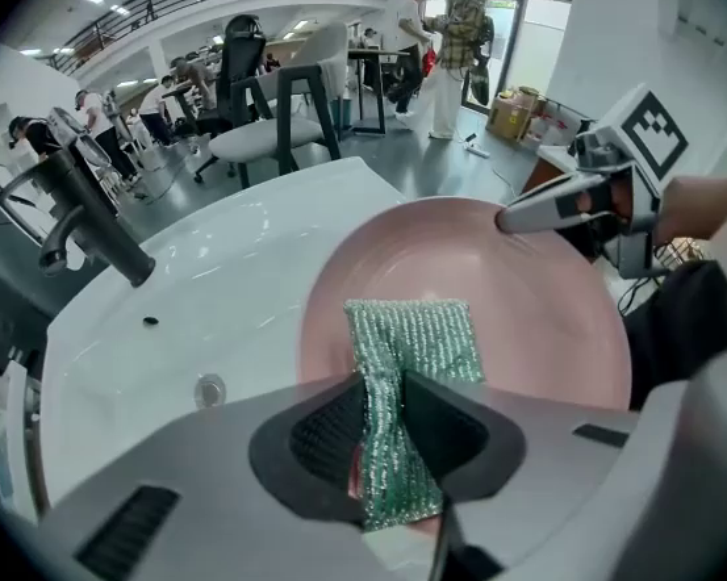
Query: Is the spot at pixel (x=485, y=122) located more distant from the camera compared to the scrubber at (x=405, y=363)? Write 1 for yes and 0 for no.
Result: 1
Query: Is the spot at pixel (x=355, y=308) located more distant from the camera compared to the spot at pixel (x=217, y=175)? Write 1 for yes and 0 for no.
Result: 0
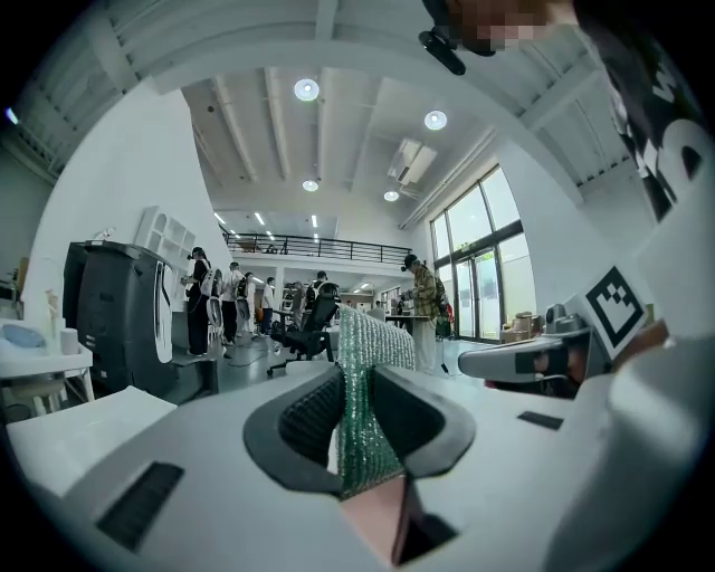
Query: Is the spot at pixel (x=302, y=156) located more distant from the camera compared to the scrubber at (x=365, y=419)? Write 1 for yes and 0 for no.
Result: 1
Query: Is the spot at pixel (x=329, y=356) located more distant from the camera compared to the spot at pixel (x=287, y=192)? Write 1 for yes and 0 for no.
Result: 0
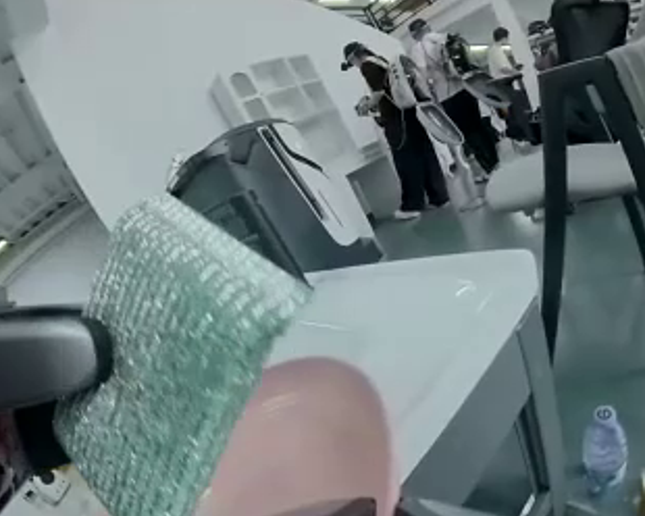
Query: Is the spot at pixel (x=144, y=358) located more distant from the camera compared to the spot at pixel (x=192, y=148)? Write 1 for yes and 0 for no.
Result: 0
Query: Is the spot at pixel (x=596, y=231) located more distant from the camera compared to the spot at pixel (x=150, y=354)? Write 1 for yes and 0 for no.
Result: 1
